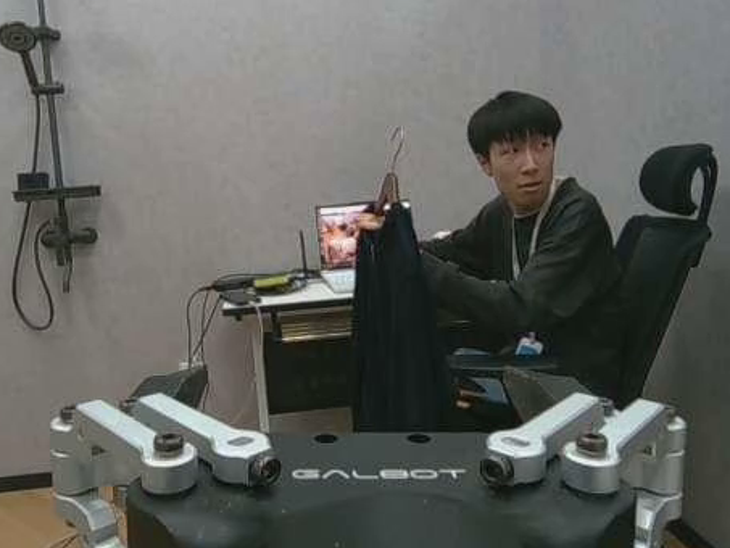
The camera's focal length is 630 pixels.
The point at (157, 26) has a depth from the camera of 2.15 meters.
The point at (530, 113) appears at a camera distance of 1.33 meters.
From the lens, the point at (518, 253) is about 1.49 meters away.
The vector from the point at (157, 26) to the point at (724, 389) has a length of 2.07 meters.
The point at (49, 286) has a depth from the camera of 2.23 meters.
The point at (724, 389) sits 1.64 meters from the camera.
